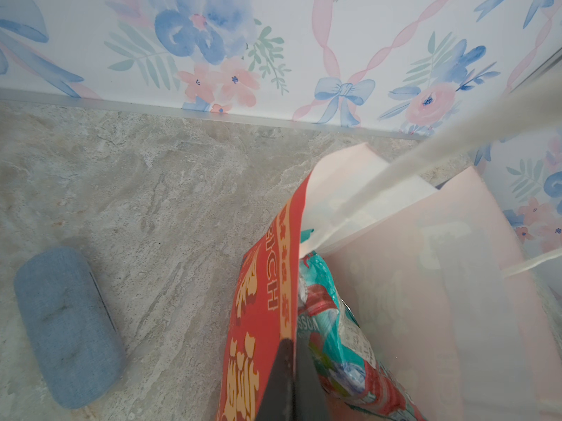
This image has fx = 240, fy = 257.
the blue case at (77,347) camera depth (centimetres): 23.4
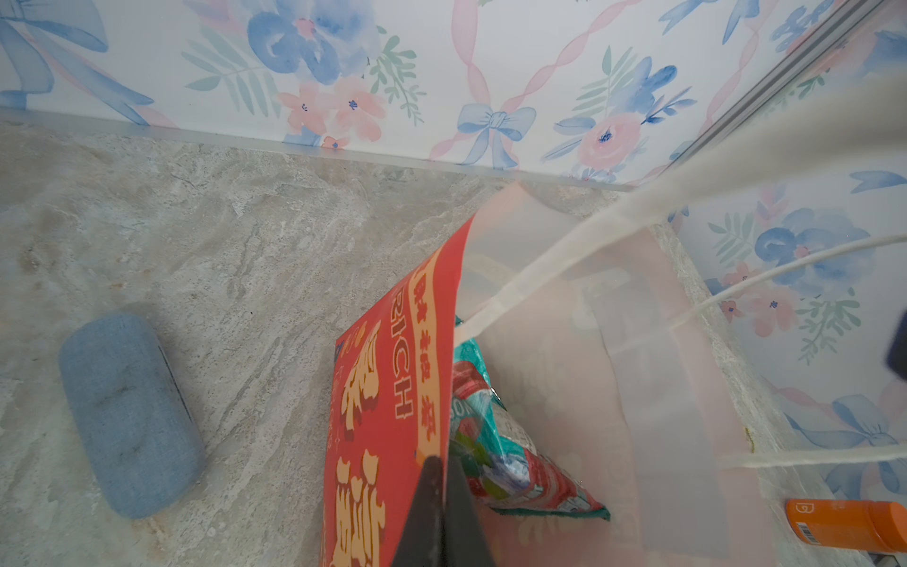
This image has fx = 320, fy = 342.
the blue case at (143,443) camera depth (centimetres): 24.1
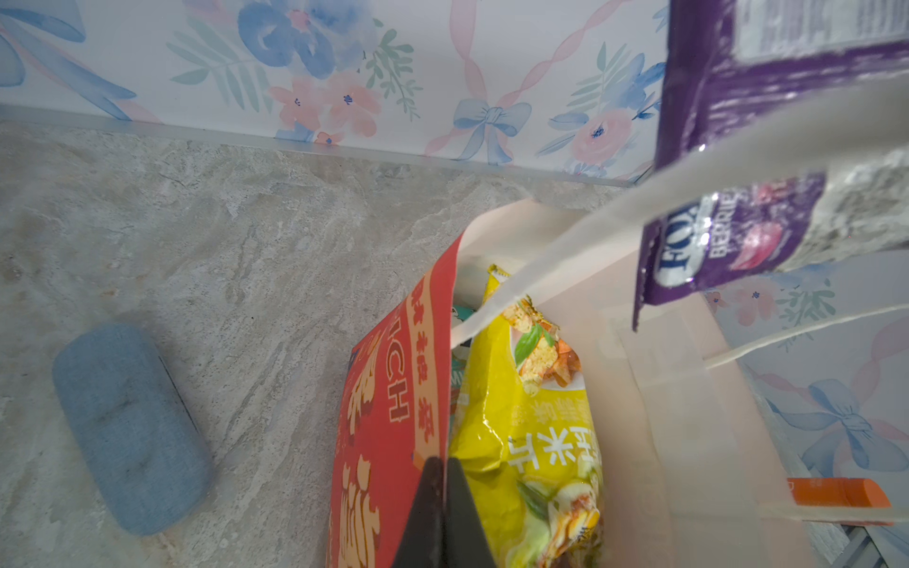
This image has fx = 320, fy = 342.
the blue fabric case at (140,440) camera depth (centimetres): 23.6
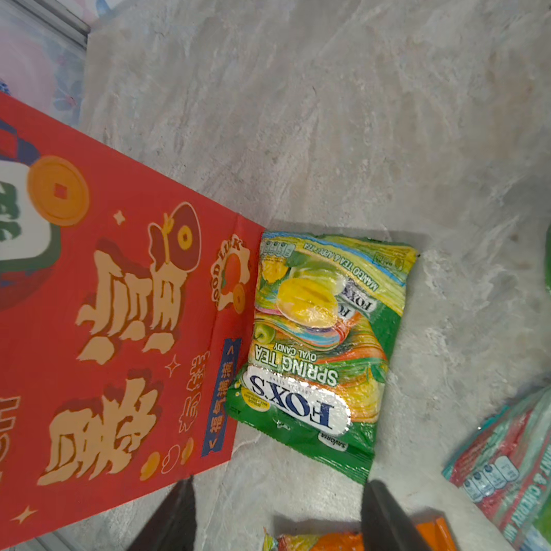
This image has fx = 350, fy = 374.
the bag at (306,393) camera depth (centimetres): 26.5
